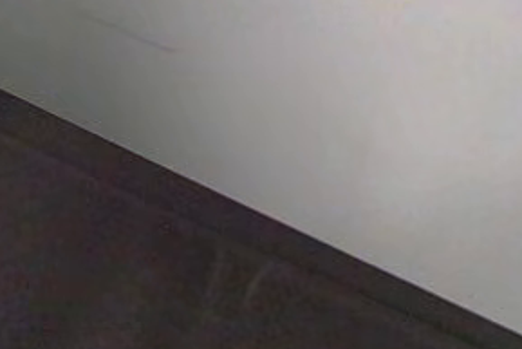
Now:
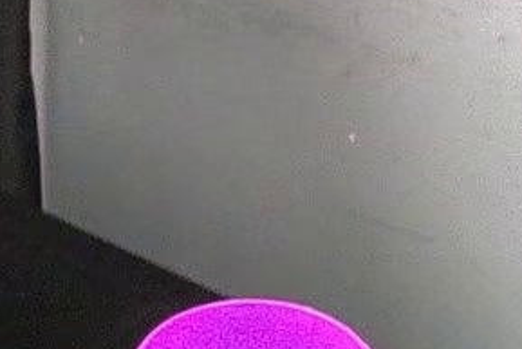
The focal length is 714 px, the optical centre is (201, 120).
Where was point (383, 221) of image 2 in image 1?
[124, 27]
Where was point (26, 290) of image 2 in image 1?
out of view
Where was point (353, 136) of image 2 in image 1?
out of view
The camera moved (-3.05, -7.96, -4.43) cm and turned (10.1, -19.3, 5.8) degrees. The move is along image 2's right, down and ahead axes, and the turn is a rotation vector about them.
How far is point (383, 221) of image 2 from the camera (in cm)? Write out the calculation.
Same point in image 1: (124, 27)
Lens distortion: small
Corrected for the turn = (124, 27) rotated by (-10.1, 19.3, -5.8) degrees = (365, 150)
Shift in y = 150 - 221 = -71 px
Pixels from centre = 150 - 120 = 30 px
Depth = (focal length * move down - pixels from centre * move ahead) / shift = (714 * (-7.96) - 30 * (-4.43)) / (-71) = (-5683.44 - (-132.9)) / (-71) = -5550.54 / (-71) = 78.2 cm
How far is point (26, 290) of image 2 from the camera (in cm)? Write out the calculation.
Same point in image 1: out of view, so can't triangulate
Estimated depth: about 52.7 cm
